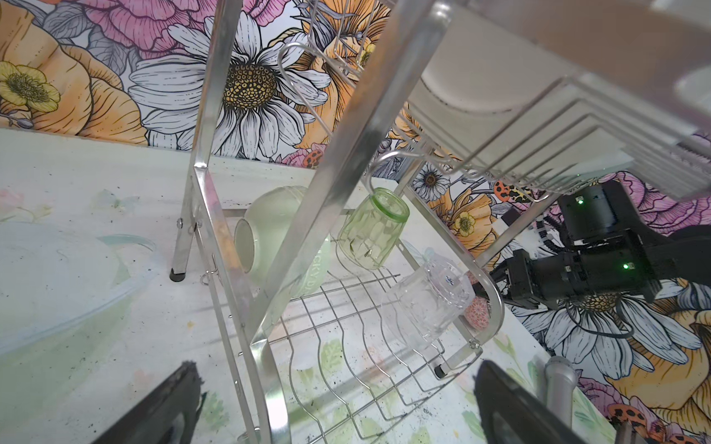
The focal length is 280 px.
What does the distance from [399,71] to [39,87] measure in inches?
20.64

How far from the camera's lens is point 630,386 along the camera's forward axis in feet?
1.950

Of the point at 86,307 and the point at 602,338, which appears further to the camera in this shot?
the point at 602,338

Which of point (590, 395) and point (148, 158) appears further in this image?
point (590, 395)

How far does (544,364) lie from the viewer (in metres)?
0.589

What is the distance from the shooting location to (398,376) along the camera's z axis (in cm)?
38.2

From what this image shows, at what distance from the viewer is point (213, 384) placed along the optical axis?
0.866 ft

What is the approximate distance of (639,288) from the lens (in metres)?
0.328

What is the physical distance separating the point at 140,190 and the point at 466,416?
21.12 inches

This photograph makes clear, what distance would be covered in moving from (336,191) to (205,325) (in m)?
0.272

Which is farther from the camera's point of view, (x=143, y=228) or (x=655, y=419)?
(x=655, y=419)

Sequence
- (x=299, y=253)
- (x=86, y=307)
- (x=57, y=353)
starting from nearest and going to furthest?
(x=299, y=253), (x=57, y=353), (x=86, y=307)

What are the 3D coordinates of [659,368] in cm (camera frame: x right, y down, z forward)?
(56.9, 25.7, 56.6)

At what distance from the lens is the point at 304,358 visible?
1.084ft

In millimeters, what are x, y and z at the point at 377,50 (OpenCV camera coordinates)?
(6, -49, 85)

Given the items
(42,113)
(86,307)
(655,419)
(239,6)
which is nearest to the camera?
(239,6)

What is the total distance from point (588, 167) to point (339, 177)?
0.540ft

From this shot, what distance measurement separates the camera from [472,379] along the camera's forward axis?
45.4 cm

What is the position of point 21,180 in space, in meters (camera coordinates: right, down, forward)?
(-0.384, -0.044, 0.298)

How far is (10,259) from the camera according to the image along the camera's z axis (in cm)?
24.4

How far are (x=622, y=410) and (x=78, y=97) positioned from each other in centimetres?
109.3

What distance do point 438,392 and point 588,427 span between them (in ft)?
1.089

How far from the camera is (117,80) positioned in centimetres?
38.7
